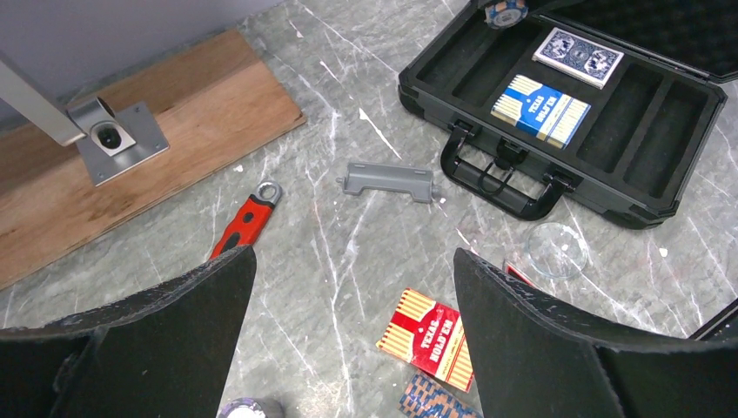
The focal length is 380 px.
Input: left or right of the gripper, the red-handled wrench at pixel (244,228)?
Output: Left.
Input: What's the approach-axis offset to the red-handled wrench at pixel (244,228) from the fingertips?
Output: 0.172 metres.
